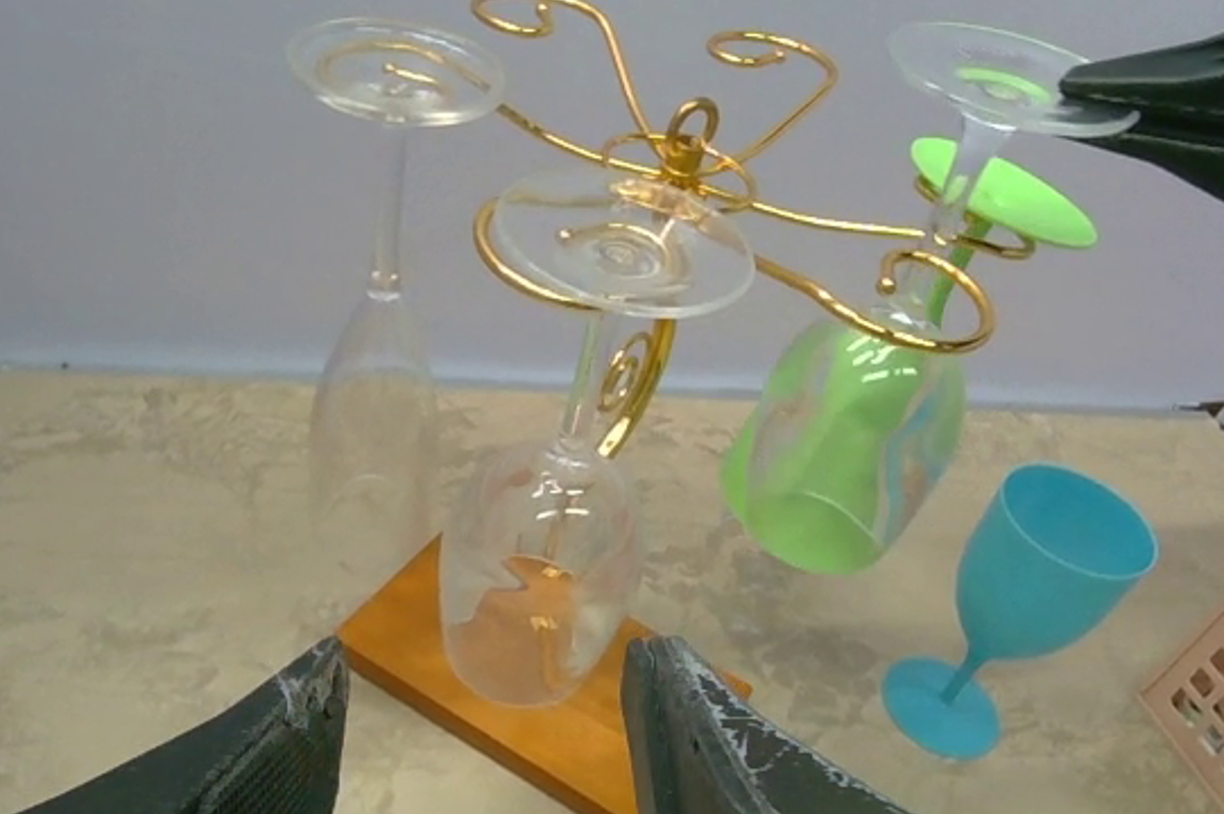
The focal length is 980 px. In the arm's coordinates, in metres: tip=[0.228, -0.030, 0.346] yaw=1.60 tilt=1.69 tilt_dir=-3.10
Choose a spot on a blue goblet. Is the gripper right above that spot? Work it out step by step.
Blue goblet: at (1021, 584)
Spot straight below the gripper: below the image
Offset right in the image: about 0.279 m
Offset up in the image: about 0.241 m
Image right, in the arm's axes = (cos(yaw), sin(yaw)) = (cos(1.60), sin(1.60)) = (-0.029, 1.000)
Image up, in the arm's axes = (-sin(yaw), cos(yaw)) = (-1.000, -0.029)
Move = offset right * image right + offset up * image up = 0.279 * (-0.029, 1.000) + 0.241 * (-1.000, -0.029) = (-0.249, 0.272) m
Target = tip + move = (0.228, -0.030) + (-0.249, 0.272) = (-0.021, 0.242) m
Length of the move = sqrt((-0.249)^2 + 0.272^2) = 0.369 m
Lined up (within 0.02 m)? 0.369 >= 0.02, so no
